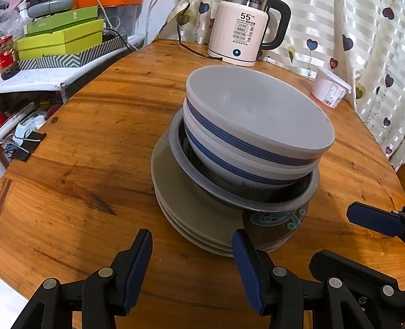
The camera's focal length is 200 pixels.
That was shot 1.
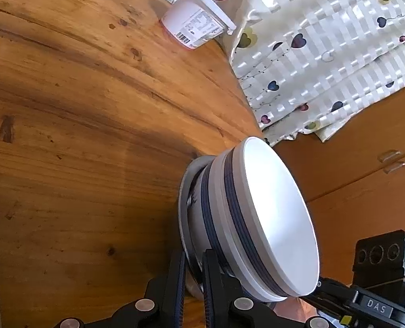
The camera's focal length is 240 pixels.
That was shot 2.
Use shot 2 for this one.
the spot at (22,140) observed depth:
112 mm
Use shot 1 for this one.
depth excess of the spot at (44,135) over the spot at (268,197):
68 mm
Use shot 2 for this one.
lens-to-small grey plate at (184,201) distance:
133 mm
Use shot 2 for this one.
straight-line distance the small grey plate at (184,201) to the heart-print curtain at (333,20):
918 mm
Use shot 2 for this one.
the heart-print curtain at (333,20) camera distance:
680 mm
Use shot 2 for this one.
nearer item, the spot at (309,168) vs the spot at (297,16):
the spot at (297,16)
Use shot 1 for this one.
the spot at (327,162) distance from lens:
271 mm
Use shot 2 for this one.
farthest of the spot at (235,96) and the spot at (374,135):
the spot at (374,135)
